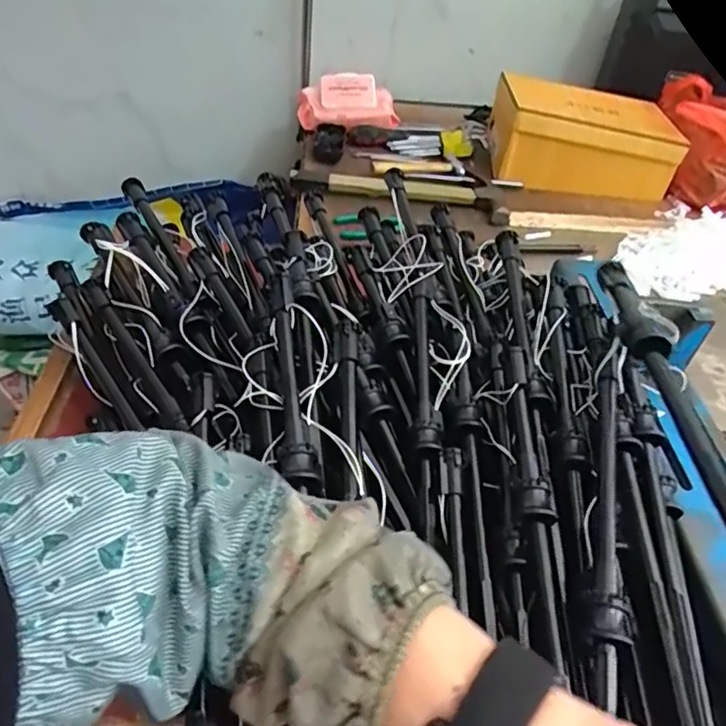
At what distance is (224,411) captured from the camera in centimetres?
45.8

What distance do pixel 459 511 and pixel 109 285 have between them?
383 mm

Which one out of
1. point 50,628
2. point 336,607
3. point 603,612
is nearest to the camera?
point 50,628

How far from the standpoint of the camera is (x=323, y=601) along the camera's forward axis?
0.701 feet

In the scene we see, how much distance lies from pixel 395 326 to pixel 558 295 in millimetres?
139

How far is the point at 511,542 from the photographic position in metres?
0.390

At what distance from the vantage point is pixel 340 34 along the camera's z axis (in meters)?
1.086

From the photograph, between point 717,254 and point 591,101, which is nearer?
point 717,254

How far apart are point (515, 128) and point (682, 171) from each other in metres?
0.294

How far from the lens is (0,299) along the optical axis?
1.238 metres

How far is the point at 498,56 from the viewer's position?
3.825 ft

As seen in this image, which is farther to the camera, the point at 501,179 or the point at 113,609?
the point at 501,179

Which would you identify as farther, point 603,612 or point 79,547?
point 603,612

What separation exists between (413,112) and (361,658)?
113.4 cm

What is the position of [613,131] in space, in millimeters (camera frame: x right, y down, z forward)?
(374, -346, 890)

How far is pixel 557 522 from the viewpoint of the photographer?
392 millimetres

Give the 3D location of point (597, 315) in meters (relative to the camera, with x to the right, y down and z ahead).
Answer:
(0.193, -0.039, 0.491)

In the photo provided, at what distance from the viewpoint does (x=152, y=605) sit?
0.217 metres

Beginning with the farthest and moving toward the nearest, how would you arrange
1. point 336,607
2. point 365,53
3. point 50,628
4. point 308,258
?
point 365,53
point 308,258
point 336,607
point 50,628

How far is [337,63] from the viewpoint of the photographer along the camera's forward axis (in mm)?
1117

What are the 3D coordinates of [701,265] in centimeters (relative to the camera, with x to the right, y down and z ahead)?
(46.8, -13.5, 82.5)

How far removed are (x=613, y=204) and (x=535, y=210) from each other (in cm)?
13.3

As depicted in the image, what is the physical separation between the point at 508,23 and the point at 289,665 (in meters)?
1.234
